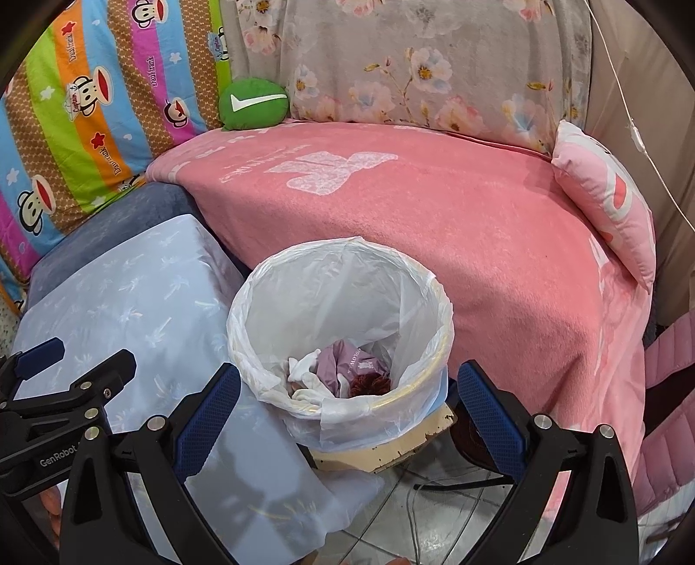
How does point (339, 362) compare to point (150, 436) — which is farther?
point (339, 362)

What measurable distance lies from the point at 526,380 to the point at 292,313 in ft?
1.192

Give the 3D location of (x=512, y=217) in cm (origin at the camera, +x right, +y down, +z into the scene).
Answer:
(26.9, -12.4, 37.2)

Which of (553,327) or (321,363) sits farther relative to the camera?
(321,363)

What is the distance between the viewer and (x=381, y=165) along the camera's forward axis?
20.80 inches

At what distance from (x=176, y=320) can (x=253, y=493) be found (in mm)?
235

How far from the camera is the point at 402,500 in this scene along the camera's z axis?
67.5 centimetres

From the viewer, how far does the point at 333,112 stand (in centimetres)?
98.6

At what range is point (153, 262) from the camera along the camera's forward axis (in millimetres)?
398

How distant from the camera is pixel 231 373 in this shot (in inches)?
4.00

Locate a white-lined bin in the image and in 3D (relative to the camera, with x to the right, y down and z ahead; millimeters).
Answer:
[277,283], at (-98, -13, 362)

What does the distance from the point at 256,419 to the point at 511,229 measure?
41.5 centimetres

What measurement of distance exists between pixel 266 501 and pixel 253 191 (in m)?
0.503

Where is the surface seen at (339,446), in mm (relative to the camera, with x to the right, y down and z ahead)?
(-9, 149, 233)

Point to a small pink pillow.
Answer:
(608, 195)

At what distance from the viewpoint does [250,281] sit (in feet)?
1.013

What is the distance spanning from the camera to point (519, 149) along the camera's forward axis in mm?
640

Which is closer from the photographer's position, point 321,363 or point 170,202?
point 321,363

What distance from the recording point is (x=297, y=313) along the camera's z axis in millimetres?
419
